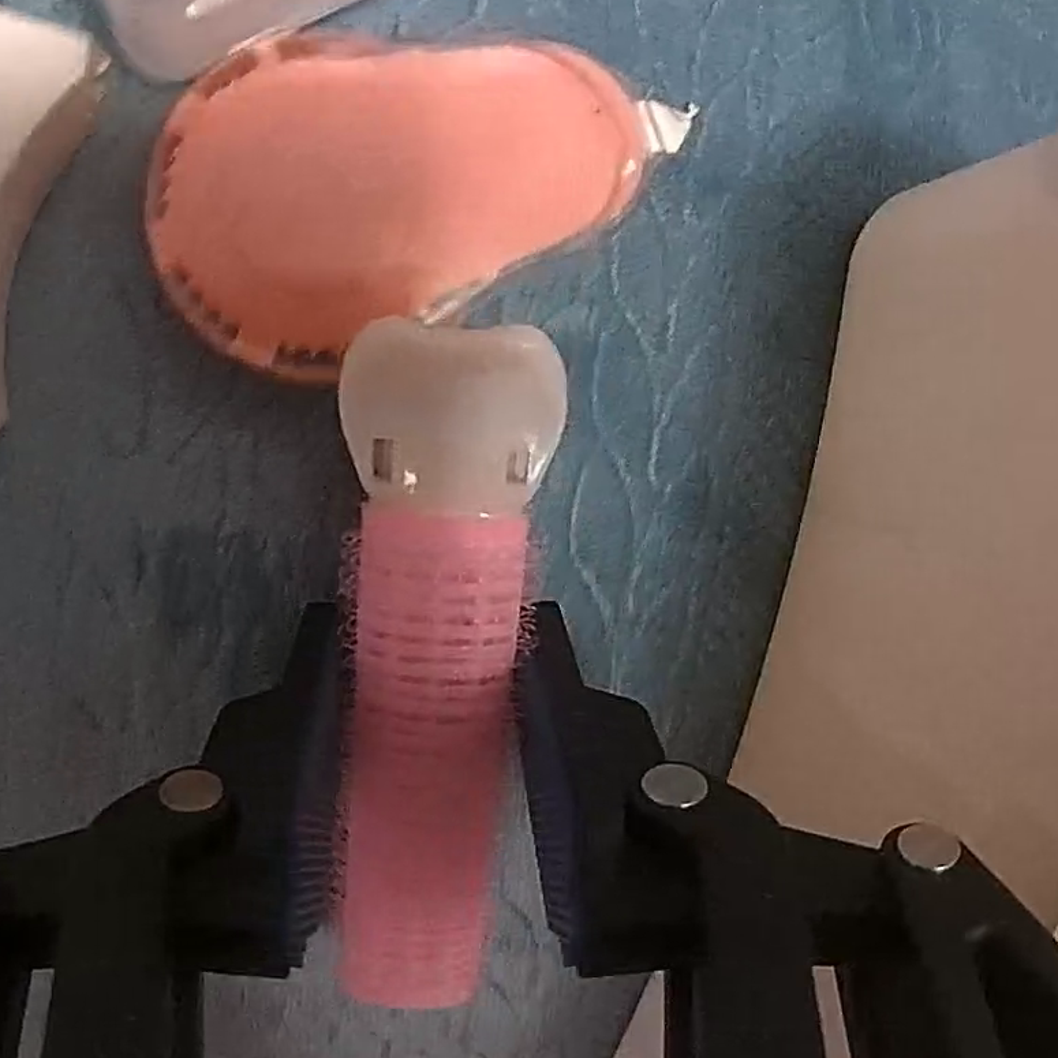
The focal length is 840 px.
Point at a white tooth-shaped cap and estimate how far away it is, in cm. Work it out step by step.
Position in the image: (455, 402)
Edges: (339, 411), (563, 425)
Apparent size = sqrt((563 - 339)**2 + (425 - 411)**2) = 224 px
Real size ~ 2.5 cm
Distance = focal length * real size / apparent size = 840 * 2.5 / 224 = 9.4 cm
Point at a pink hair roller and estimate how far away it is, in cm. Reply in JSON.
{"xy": [440, 579], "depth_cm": 9.4}
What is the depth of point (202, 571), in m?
0.112
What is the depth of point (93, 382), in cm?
10.7
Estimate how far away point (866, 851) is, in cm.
6.8
